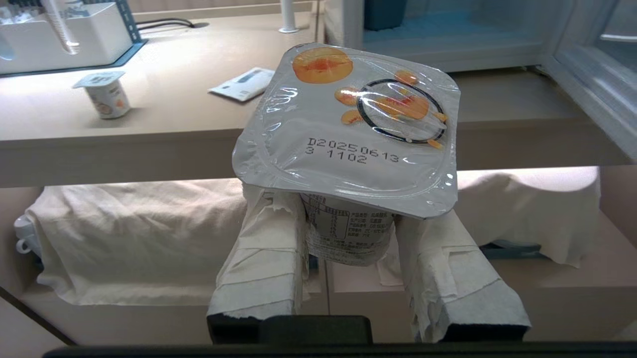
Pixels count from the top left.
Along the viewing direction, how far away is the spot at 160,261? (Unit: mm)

Close to 842 millimeters.

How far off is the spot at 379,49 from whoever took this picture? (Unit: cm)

55.2 centimeters.

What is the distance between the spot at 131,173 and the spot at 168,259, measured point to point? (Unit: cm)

Estimated: 36.6 centimeters.

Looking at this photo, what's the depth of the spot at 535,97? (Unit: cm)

About 51.8 centimeters from the camera.

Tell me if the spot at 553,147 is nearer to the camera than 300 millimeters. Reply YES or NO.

NO

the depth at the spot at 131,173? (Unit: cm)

54.9 centimeters, roughly.

